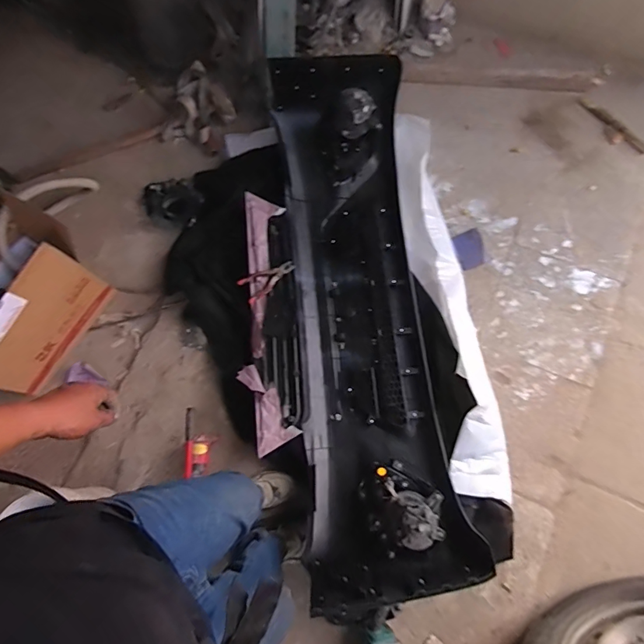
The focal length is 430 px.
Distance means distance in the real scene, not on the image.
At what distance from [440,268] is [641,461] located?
85.9cm

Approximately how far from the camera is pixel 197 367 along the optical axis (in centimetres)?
151.4

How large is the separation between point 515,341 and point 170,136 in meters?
1.580

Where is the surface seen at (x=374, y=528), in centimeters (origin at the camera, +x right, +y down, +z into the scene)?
(13.2, 52.2, 110.0)

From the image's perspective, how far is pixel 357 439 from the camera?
1343 mm

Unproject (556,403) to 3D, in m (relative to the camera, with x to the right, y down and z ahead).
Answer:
(0.746, 0.260, 1.378)

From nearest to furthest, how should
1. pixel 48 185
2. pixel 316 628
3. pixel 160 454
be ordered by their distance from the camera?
pixel 316 628
pixel 160 454
pixel 48 185

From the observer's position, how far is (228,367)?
4.928 feet

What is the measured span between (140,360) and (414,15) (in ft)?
5.812

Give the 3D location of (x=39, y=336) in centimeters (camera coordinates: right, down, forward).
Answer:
(-92.0, 4.7, 141.6)

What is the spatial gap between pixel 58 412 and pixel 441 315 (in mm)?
1158

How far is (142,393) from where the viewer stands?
59.04 inches

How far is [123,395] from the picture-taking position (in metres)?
1.501

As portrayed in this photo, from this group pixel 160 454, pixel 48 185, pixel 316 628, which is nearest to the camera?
pixel 316 628

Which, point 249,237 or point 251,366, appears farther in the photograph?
point 249,237

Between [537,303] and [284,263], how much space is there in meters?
0.880

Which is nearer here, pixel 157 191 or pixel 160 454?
pixel 160 454

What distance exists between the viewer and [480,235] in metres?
1.563

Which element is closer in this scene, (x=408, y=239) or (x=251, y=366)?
(x=251, y=366)

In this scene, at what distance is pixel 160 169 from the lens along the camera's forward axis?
184.6cm

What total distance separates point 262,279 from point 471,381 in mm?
754

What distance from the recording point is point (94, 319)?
158.6cm

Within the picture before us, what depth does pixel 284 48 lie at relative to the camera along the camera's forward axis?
1610mm
